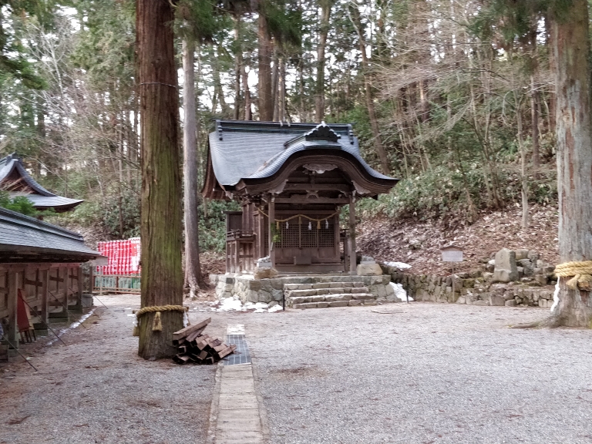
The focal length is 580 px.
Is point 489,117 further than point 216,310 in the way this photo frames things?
Yes

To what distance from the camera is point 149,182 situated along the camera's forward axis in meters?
6.93

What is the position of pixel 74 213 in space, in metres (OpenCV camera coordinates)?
(-10.25, -0.41, 26.77)

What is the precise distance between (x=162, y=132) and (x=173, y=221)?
3.56 feet

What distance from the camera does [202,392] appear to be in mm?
5149

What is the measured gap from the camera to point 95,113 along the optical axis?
22.5 meters

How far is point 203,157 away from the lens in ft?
86.4

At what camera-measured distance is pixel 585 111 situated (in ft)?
27.4

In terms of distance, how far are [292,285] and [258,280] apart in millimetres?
924

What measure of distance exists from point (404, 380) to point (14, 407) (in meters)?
3.33

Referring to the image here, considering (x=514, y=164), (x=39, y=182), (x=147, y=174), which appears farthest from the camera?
(x=39, y=182)

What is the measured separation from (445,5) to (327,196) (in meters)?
5.85

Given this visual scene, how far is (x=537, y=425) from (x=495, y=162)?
50.4 feet

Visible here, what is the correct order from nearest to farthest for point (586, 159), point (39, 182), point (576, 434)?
point (576, 434)
point (586, 159)
point (39, 182)

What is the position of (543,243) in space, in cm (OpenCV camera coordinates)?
(654, 56, 1522)

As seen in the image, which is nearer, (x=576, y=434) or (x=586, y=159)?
(x=576, y=434)

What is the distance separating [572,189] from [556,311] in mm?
1813

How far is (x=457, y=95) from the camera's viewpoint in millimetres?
16897

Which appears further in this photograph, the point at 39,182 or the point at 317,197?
the point at 39,182

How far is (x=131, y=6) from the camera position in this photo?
27.2 feet

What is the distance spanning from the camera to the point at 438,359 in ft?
20.9

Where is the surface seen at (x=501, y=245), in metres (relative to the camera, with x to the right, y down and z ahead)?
(5.65, 0.65, 15.87)

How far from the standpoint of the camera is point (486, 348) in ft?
22.8
